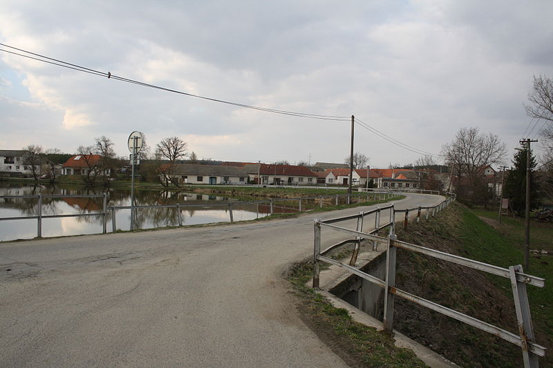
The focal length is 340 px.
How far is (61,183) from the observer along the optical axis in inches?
2977

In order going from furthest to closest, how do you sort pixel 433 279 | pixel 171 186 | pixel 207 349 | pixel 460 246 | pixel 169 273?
1. pixel 171 186
2. pixel 460 246
3. pixel 433 279
4. pixel 169 273
5. pixel 207 349

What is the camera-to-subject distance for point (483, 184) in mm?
59688

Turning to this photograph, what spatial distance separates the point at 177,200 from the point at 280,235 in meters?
34.2

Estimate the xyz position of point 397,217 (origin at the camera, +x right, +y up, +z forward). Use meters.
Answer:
(6.76, -1.86, 18.98)

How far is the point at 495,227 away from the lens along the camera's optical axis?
36.5 m

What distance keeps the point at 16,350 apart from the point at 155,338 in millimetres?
1335

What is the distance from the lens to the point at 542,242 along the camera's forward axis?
29562 millimetres

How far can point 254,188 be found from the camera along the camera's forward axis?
62.8m

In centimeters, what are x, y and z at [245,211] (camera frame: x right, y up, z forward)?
(-248, -218, 2669)

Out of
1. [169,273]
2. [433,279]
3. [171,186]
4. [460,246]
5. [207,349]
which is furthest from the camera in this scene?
[171,186]

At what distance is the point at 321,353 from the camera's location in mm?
3674

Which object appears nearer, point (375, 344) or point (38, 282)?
point (375, 344)

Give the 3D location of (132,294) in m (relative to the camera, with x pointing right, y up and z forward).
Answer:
(-2.23, -1.71, 5.23)

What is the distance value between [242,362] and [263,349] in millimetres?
354

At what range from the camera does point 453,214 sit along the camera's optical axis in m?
27.3

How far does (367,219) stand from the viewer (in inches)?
672

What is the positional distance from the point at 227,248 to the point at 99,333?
5.32 m

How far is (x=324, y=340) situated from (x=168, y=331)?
6.03ft

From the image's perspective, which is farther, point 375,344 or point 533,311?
point 533,311

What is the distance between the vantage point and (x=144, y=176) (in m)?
78.2

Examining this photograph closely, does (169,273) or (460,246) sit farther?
(460,246)

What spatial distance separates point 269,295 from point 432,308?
247 centimetres
